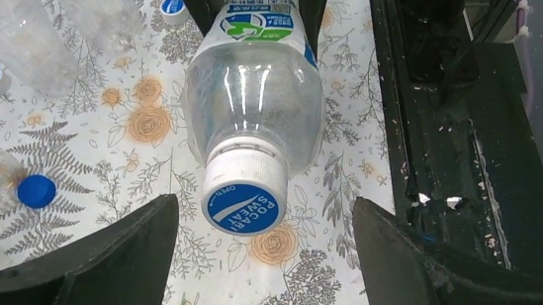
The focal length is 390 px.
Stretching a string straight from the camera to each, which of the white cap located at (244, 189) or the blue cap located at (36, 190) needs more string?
the blue cap

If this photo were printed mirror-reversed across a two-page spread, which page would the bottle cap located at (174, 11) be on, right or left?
right

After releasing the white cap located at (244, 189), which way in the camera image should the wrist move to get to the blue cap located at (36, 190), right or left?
left

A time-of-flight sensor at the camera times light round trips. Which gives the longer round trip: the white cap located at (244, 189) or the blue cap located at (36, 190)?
the blue cap

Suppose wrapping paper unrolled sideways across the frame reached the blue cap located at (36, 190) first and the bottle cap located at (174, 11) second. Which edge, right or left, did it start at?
left

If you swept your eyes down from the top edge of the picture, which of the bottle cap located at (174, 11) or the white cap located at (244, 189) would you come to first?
the bottle cap

